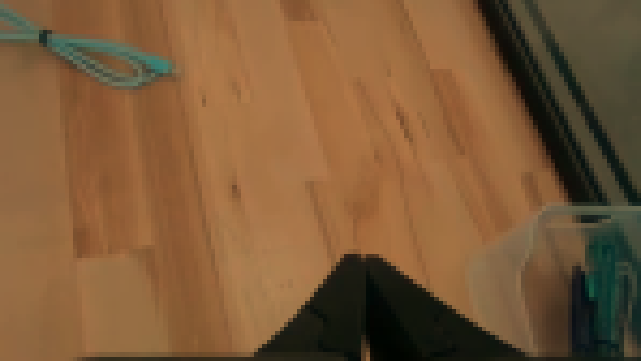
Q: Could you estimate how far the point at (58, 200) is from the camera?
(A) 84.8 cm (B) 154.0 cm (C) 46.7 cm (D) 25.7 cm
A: (D) 25.7 cm
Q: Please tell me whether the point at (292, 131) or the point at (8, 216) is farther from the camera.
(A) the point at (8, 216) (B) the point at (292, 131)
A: (B) the point at (292, 131)
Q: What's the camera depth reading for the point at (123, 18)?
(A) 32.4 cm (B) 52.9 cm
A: (A) 32.4 cm
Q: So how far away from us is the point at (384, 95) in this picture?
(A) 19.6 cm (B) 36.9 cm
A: (B) 36.9 cm
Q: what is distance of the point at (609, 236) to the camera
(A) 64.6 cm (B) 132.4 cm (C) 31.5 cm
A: (C) 31.5 cm
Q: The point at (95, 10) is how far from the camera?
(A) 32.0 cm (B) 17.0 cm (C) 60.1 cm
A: (A) 32.0 cm
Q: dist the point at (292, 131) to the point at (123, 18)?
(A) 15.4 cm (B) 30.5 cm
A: (A) 15.4 cm
